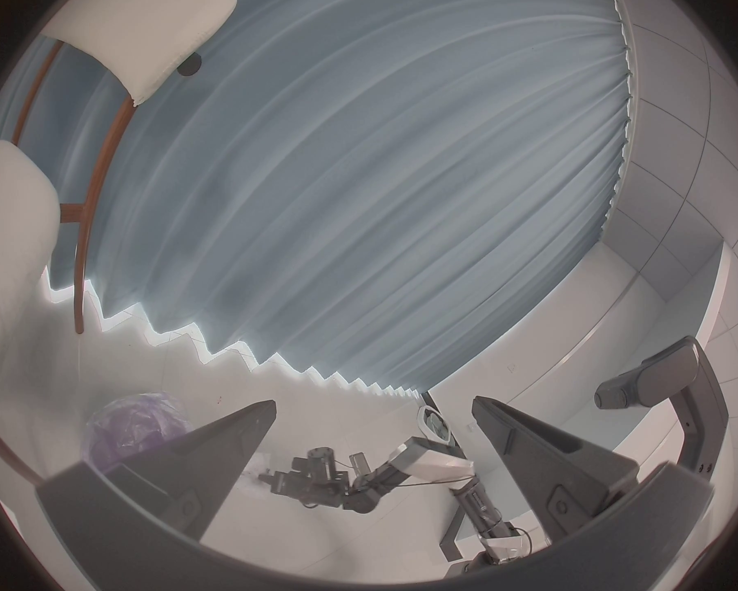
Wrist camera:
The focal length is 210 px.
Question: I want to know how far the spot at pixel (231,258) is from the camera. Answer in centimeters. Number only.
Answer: 52.6

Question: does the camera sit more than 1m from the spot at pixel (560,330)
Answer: yes

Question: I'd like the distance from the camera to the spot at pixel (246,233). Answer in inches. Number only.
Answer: 19.5

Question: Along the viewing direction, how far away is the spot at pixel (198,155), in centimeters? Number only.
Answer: 31.7

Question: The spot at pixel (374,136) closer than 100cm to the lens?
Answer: yes

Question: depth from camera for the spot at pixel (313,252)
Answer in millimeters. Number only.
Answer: 572

